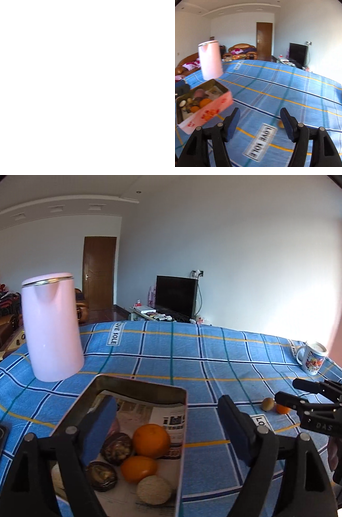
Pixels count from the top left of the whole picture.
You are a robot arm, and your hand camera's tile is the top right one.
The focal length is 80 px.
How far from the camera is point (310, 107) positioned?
0.215 meters

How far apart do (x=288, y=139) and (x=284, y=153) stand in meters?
0.037

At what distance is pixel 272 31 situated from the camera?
3.607 metres

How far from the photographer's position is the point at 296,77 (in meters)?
0.327

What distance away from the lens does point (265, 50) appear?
4.177 m

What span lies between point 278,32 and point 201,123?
3.849 meters

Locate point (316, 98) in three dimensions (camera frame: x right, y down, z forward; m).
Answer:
(0.230, 0.054, 0.250)

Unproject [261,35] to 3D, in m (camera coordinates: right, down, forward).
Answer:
(0.137, -2.585, 3.710)

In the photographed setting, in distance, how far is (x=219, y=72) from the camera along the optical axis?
16.47 inches

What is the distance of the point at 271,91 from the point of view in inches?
11.63

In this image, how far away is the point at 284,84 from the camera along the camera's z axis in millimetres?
325

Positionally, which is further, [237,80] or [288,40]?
[288,40]

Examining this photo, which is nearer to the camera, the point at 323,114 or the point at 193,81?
the point at 323,114

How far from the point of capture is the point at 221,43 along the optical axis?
360.1 centimetres

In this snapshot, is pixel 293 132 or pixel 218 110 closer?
pixel 293 132

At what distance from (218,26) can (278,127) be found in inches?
192.60

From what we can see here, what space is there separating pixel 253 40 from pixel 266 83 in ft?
13.613
